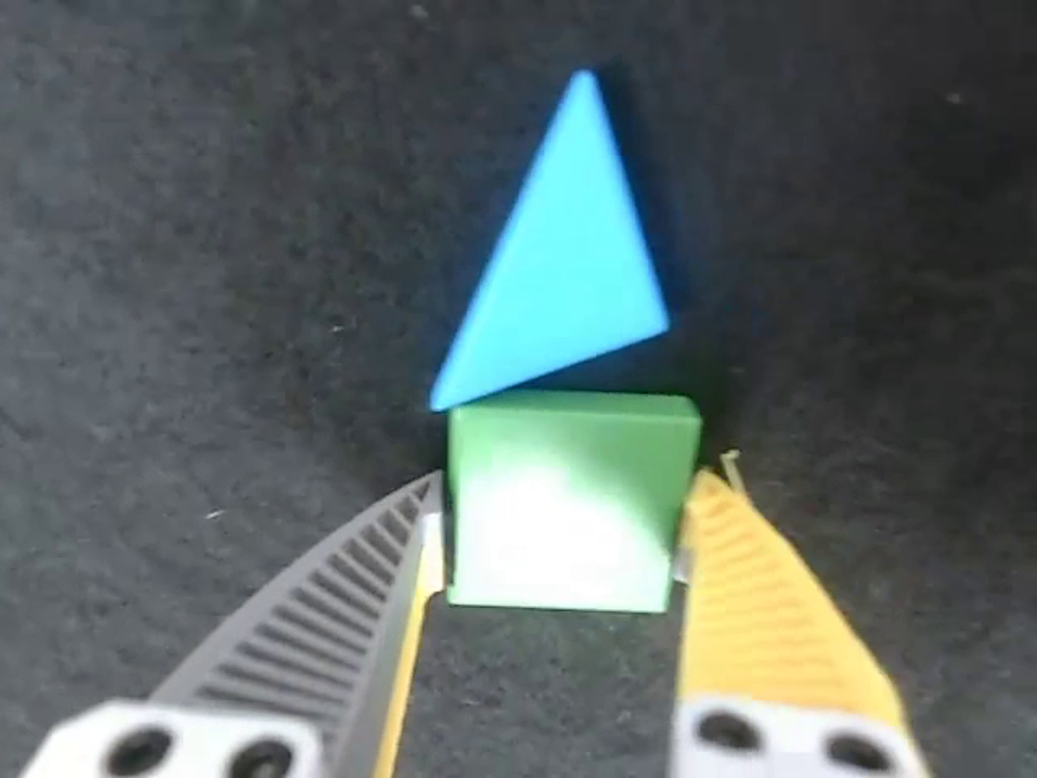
gripper aperture needed for the green square (mm)? Tell me briefly.
That'd be about 35 millimeters.
Checking: how far is the light blue triangle from my camera right now (mm)? Tell me briefly.
The depth is 100 millimeters.
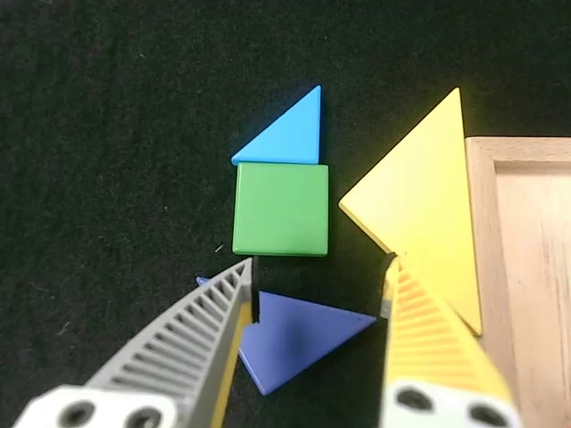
Checking: how far is the green square from my camera right now (mm)? Tell me briefly.
The depth is 153 millimeters.
